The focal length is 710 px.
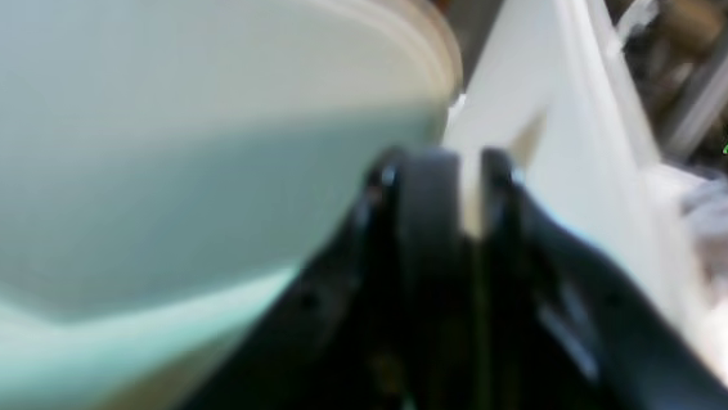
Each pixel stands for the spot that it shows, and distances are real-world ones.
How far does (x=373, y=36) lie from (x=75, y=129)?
0.718 ft

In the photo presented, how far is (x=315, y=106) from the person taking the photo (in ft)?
1.53

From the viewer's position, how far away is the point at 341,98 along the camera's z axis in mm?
460

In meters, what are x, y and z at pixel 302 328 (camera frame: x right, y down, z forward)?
(-0.006, 0.014, 0.080)

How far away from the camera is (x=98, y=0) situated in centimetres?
46.2

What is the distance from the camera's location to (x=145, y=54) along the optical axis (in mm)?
474

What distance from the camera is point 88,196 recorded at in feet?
1.77

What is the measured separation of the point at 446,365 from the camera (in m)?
0.10

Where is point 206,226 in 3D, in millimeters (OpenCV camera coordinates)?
(-111, 17, 534)

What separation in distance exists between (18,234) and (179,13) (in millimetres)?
230

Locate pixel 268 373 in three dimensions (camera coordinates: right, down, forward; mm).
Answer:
(-9, 17, 73)

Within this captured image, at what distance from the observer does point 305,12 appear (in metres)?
0.44

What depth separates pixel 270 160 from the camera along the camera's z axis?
0.49m

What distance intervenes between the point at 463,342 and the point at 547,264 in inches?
0.70

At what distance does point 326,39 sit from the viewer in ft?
1.46

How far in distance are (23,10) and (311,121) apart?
7.28 inches
